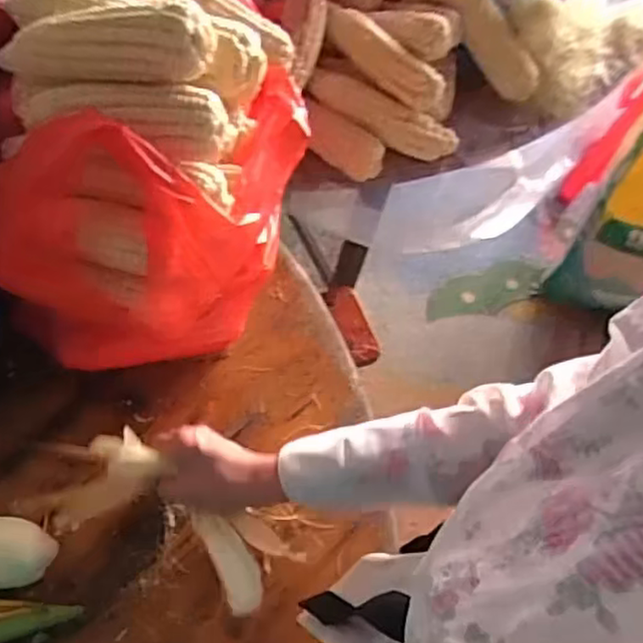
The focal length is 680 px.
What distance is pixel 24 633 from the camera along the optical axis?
50.9 cm

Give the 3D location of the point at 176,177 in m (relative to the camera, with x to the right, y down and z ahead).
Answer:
(-0.110, -0.101, 0.525)

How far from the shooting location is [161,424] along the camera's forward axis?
0.654 meters

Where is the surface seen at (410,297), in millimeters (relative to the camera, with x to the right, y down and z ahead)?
(196, -37, 1722)

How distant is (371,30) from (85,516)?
2.126 ft

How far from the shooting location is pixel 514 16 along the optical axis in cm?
97.2

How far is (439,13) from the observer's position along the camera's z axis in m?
0.912

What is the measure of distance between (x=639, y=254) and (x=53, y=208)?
1.387 meters

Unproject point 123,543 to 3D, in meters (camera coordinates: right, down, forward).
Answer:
(-0.185, 0.208, 0.592)

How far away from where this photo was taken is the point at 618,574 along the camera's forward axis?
0.824 ft

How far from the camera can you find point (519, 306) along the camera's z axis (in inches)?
69.46

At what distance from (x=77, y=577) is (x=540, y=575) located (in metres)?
0.448

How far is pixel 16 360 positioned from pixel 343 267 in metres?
0.815

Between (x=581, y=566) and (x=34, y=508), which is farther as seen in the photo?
(x=34, y=508)

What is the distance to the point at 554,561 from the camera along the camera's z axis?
27.2 centimetres

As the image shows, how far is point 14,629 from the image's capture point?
506 mm

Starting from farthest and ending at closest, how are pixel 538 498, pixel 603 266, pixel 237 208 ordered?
pixel 603 266, pixel 237 208, pixel 538 498

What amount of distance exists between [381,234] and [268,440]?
0.412 m

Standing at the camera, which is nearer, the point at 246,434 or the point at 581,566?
the point at 581,566

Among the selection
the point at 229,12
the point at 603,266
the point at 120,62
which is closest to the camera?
the point at 120,62

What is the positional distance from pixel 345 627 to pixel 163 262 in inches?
12.62

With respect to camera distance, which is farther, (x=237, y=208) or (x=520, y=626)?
(x=237, y=208)

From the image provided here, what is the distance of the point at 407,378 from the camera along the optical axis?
64.36 inches
